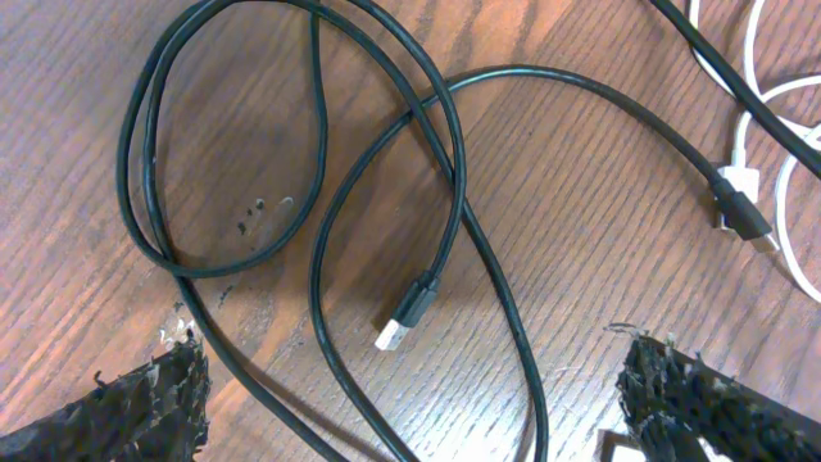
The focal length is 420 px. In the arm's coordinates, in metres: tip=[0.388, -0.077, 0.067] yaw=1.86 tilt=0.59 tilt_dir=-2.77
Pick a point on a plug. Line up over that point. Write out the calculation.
Plug: pixel (420, 295)
Going straight down, the gripper lands at: (417, 344)
Offset right in the image ≈ 0.002 m
Offset up in the image ≈ 0.019 m
Image right, in the arm's axes = (cos(yaw), sin(yaw)) = (cos(1.86), sin(1.86)) = (-0.285, 0.958)
Image up, in the arm's axes = (-sin(yaw), cos(yaw)) = (-0.958, -0.285)
Move = offset right × image right + offset up × image up = 0.002 × (-0.285, 0.958) + 0.019 × (-0.958, -0.285) = (-0.019, -0.003) m
New position = tip + move = (0.388, -0.077) + (-0.019, -0.003) = (0.369, -0.080) m
Length of the move = √((-0.019)² + (-0.003)²) = 0.019 m
Already lined up (within 0.02 m)? 0.019 < 0.02, so yes
